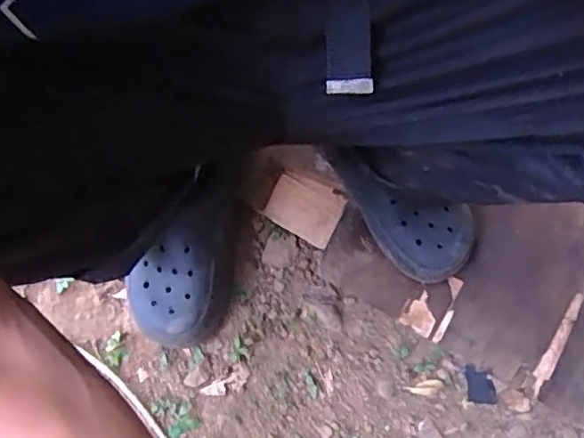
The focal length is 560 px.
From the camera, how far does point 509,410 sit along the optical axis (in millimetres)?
606

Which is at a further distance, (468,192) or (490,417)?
(490,417)

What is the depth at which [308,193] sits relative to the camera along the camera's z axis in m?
0.716

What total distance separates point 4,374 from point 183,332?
337mm

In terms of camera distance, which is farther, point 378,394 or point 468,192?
point 378,394

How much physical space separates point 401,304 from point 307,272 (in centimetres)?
11.8

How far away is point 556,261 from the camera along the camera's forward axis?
2.073ft

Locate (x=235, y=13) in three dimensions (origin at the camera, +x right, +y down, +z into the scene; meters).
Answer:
(-0.037, -0.136, 0.371)

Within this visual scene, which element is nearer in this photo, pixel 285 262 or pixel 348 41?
pixel 348 41

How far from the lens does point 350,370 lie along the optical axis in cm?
63.3

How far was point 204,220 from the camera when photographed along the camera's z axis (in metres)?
0.615

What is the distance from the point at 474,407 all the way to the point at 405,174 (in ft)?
0.903

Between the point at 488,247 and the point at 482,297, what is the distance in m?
0.060

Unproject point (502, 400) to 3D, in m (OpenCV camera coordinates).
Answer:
(0.231, 0.199, 0.609)

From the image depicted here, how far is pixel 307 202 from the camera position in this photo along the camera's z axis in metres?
0.714

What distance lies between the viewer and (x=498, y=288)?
647 millimetres

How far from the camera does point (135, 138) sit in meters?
0.546

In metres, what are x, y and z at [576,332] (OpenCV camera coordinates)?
(0.325, 0.130, 0.632)

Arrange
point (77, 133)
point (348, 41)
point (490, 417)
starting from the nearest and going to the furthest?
point (348, 41) → point (77, 133) → point (490, 417)

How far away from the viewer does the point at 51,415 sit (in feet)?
0.882

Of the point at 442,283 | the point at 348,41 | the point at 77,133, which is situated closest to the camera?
the point at 348,41

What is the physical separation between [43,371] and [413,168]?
37.0 centimetres

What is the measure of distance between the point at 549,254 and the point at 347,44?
1.314 feet
